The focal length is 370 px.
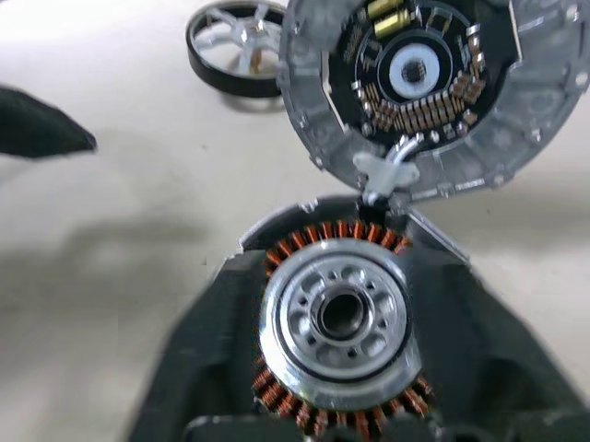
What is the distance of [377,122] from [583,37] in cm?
5.8

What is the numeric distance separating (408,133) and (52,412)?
0.170 meters

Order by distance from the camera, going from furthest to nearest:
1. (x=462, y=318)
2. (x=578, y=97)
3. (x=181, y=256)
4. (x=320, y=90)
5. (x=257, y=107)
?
(x=257, y=107)
(x=181, y=256)
(x=320, y=90)
(x=578, y=97)
(x=462, y=318)

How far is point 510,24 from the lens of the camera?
9.7 centimetres

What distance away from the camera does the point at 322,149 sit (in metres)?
0.135

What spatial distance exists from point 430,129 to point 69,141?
0.132m

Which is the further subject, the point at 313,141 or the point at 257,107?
the point at 257,107

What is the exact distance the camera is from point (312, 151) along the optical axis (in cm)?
13.7

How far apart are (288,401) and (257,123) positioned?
0.494 ft

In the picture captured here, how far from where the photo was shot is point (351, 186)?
0.140 meters

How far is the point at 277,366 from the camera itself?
0.117 metres

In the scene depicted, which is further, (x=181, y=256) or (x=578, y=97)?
(x=181, y=256)

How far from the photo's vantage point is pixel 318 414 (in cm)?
11.1

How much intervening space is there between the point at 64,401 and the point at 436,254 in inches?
5.82

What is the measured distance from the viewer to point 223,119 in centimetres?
22.0

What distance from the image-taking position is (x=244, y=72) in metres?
0.207

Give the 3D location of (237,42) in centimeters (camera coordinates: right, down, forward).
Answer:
(-3.1, -10.7, 21.5)

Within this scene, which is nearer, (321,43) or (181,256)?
(321,43)

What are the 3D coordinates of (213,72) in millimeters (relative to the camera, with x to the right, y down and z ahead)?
(-44, -86, 208)

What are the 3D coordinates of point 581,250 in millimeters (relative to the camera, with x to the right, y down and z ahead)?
(113, 11, 139)

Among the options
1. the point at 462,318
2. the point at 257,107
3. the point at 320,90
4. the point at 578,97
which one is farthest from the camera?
the point at 257,107

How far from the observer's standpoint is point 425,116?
4.77 inches

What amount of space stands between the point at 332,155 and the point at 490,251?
7.6 centimetres
